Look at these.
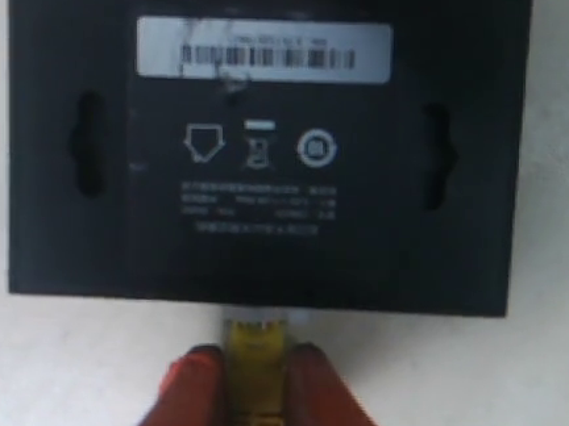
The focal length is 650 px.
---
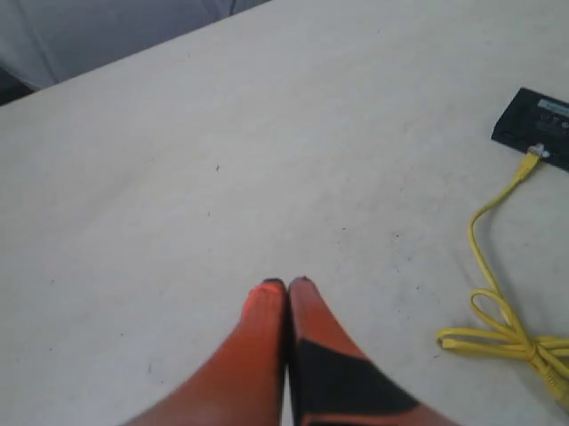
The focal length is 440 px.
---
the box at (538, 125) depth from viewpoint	40 centimeters.
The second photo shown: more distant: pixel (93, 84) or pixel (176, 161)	Pixel (93, 84).
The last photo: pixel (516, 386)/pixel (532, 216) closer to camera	Pixel (516, 386).
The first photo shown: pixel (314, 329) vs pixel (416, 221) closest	Pixel (416, 221).
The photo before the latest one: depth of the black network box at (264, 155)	10 centimeters.
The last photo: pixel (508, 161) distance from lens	41 centimeters.
